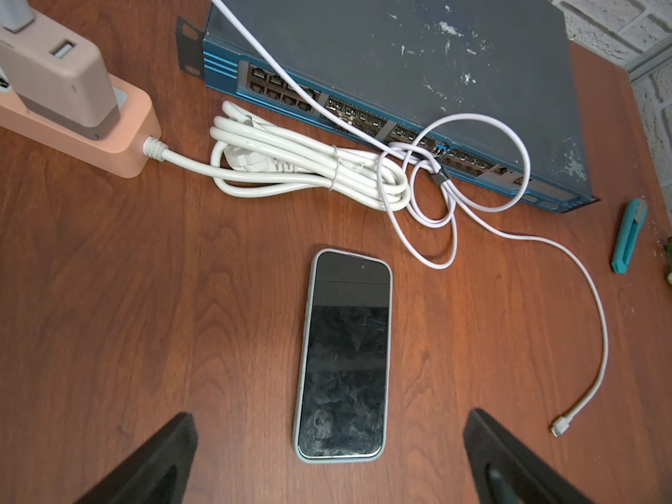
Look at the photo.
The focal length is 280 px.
If I'm looking through this camera, how far away is pixel (365, 105)?
1: 50.7 centimetres
2: 24.7 centimetres
3: 12.1 centimetres
=> 2
For this image, determine the depth of pixel (107, 468).
1: 25.4 centimetres
2: 16.3 centimetres
=> 2
pixel (111, 117) further from lens than pixel (439, 336)
1: No
2: Yes
=> 1
Measure pixel (111, 117) to pixel (107, 468), straight line.
1: 39.9 centimetres
2: 27.9 centimetres
3: 19.5 centimetres
=> 3
how far away is pixel (22, 177) from the camera in this shot
1: 9.0 centimetres
2: 4.5 centimetres
3: 18.1 centimetres
=> 3
distance camera pixel (462, 153)
1: 29.6 centimetres
2: 15.3 centimetres
3: 7.9 centimetres
=> 1
Find the depth of pixel (268, 112).
1: 25.7 centimetres
2: 47.8 centimetres
=> 1
